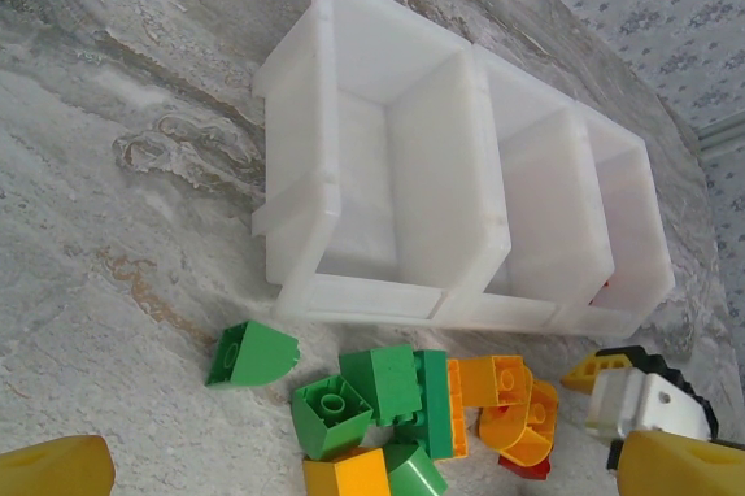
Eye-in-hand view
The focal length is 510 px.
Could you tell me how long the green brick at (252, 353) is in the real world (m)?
The physical length of the green brick at (252, 353) comes to roughly 0.043 m.

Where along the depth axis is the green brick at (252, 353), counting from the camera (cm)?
The distance between the lens and the green brick at (252, 353) is 24.0 cm.

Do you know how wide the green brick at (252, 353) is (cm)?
Width-wise, the green brick at (252, 353) comes in at 3.0 cm.

